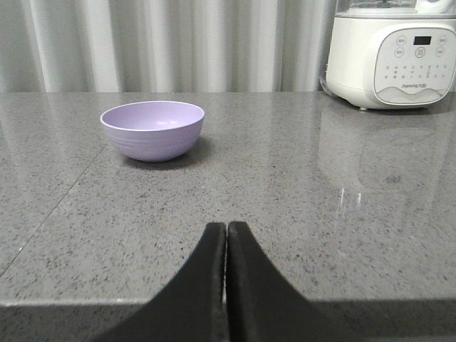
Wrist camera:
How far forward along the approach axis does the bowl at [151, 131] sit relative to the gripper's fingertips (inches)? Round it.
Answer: 11 in
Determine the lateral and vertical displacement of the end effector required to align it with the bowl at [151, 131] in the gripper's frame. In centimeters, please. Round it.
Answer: Left by 8 cm, down by 4 cm
